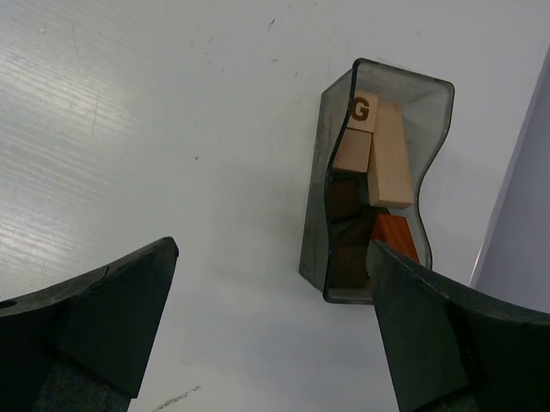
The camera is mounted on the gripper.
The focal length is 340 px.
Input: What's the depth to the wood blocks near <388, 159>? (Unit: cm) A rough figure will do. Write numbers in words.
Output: twenty-five centimetres
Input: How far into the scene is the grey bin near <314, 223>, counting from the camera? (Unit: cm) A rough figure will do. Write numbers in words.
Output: twenty-five centimetres
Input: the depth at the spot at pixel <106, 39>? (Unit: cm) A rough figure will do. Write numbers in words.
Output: twenty-three centimetres
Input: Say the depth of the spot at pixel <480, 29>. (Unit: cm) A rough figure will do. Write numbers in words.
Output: thirty-two centimetres
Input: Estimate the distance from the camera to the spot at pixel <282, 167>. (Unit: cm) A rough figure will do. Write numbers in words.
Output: twenty-seven centimetres
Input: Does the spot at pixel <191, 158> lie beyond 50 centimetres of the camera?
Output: nope
